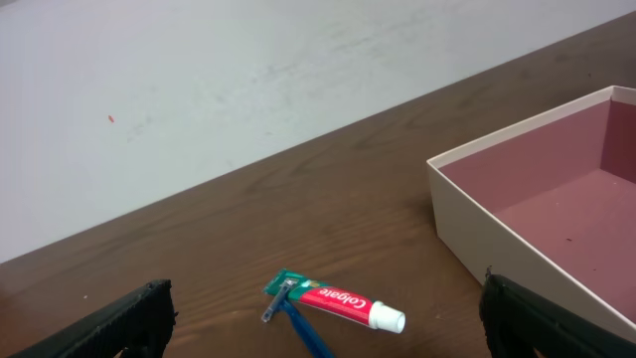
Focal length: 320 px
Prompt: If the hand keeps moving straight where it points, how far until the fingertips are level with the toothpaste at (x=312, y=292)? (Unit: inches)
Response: Roughly 5.8 in ahead of the tips.

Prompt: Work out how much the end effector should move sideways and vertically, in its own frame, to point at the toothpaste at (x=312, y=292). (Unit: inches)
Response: Move 0.3 in to the left and 5.9 in down.

